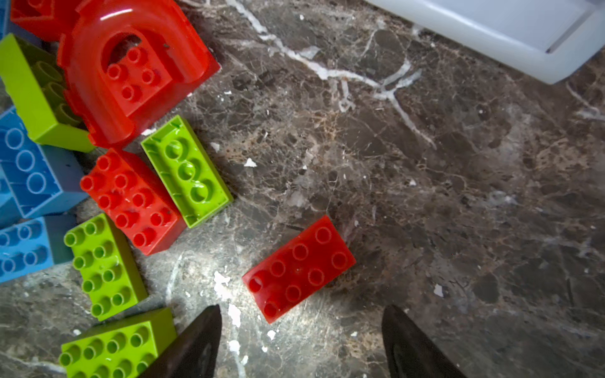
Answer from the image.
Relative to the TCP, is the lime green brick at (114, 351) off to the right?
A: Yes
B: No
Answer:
B
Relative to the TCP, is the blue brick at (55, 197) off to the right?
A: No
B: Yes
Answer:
A
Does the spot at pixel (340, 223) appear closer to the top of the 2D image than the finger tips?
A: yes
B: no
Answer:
A
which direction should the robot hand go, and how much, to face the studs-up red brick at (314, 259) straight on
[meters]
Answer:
right 0.009 m, then up 0.001 m
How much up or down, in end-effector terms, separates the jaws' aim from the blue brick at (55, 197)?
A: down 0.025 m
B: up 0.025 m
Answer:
B
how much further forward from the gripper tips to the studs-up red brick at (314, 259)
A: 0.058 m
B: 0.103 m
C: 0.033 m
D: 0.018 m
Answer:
C
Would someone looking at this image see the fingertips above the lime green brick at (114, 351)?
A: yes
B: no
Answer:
A
